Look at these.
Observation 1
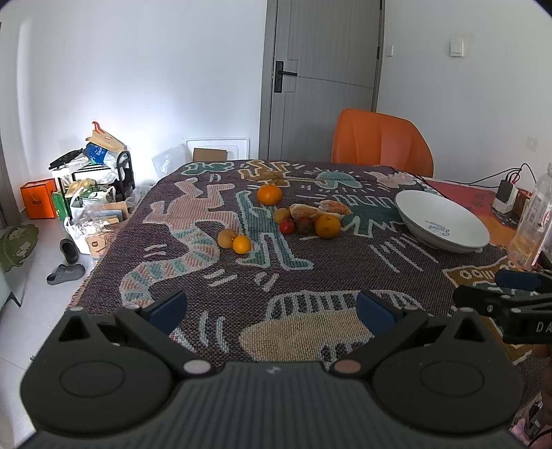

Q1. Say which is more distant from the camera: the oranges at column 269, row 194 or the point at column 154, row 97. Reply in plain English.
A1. The point at column 154, row 97, I'd say.

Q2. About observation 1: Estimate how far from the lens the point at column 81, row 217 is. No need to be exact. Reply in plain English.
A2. The depth is 1.1 metres.

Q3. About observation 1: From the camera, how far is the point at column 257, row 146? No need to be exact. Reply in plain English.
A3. 1.8 metres, roughly.

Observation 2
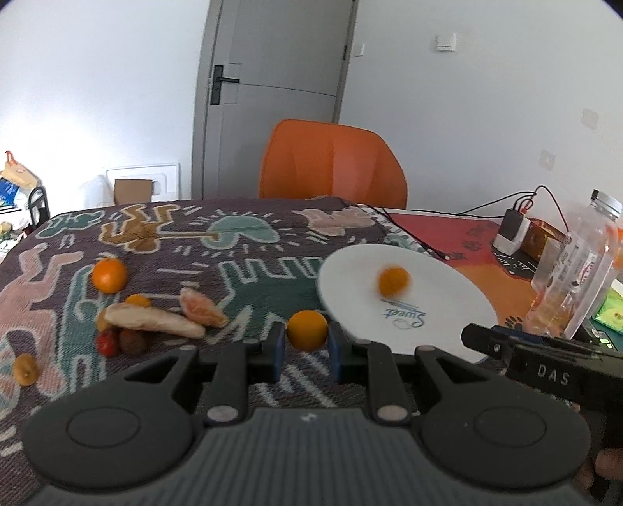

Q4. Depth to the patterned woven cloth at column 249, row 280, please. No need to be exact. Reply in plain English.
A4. It's 0.3 metres away.

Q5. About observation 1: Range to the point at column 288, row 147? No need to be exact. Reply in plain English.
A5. That's 1.8 metres.

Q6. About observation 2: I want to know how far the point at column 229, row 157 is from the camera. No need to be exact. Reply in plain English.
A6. 1.6 metres, roughly.

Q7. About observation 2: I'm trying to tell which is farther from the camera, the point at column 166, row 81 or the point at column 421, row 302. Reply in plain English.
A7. Farther: the point at column 166, row 81

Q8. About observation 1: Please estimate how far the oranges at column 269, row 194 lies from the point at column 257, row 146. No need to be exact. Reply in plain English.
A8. About 1.5 metres.

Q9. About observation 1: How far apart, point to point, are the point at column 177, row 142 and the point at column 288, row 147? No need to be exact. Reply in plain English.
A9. About 0.8 metres.

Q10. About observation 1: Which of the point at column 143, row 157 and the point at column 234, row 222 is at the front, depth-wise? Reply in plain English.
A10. The point at column 234, row 222, by the look of it.

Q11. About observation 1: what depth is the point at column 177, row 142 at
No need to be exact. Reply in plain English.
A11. Somewhere near 1.7 metres.

